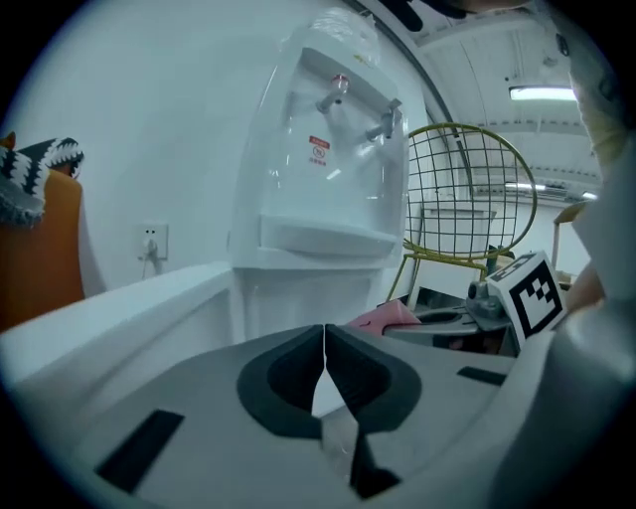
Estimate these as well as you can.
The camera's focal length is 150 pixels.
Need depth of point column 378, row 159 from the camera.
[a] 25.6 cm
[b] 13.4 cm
[a]

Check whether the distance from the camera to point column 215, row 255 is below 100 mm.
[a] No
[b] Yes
[a]

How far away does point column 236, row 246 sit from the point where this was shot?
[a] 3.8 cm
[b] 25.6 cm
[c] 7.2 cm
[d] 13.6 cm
[d]

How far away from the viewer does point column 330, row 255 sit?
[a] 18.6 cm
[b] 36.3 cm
[a]

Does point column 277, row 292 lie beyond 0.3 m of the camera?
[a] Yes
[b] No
[b]

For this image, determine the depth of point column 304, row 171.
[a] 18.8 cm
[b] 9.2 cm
[a]

